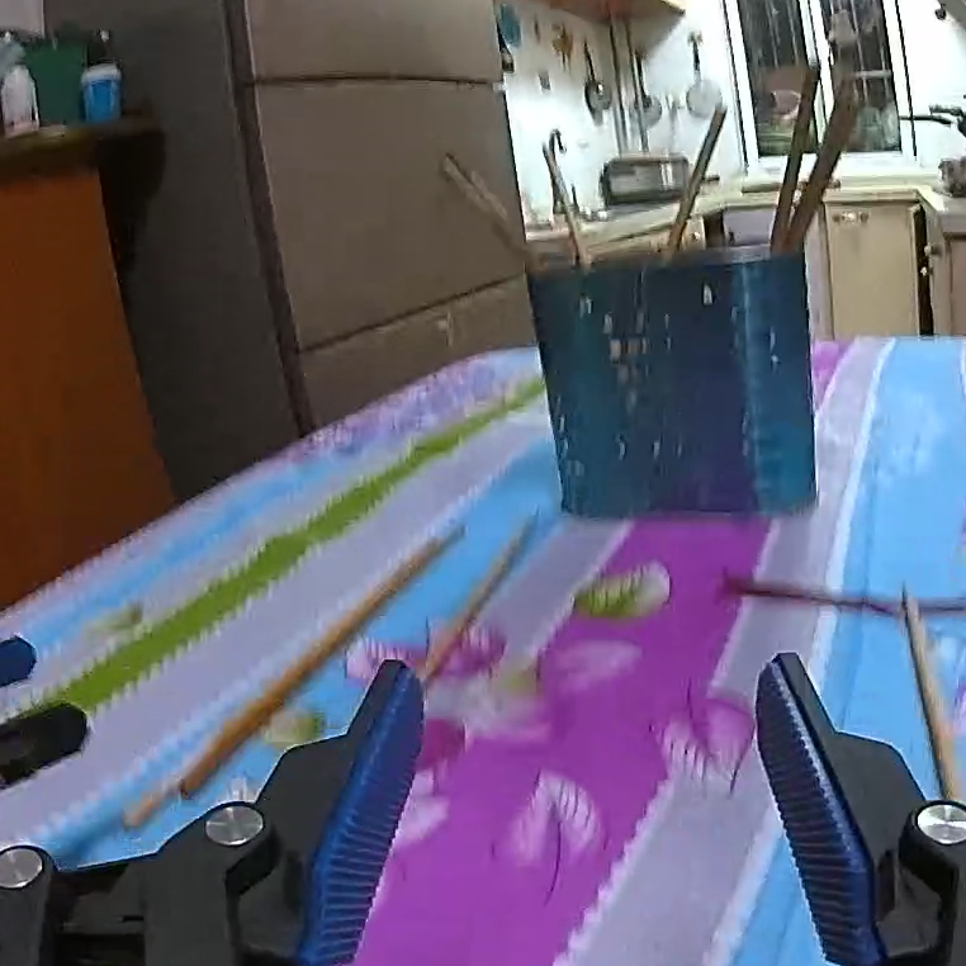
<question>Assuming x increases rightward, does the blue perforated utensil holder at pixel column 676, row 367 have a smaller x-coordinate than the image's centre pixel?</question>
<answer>no</answer>
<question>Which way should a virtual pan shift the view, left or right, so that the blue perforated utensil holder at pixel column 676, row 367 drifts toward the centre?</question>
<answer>right</answer>
